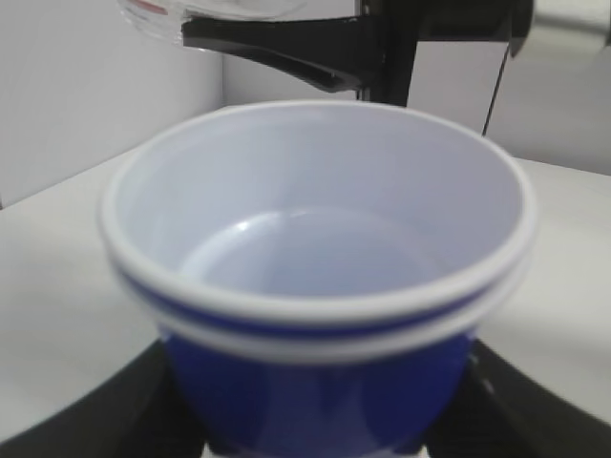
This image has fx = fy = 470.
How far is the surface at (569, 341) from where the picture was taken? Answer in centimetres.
31.7 centimetres from the camera.

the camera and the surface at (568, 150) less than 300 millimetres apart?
No.

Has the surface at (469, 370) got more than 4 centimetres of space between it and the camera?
Yes.

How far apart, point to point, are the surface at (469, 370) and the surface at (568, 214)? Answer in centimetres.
Roughly 46.2 centimetres in a straight line.

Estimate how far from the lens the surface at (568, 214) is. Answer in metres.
Estimated at 0.480 metres.

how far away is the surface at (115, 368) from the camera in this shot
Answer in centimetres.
I'd say 26.1 centimetres.

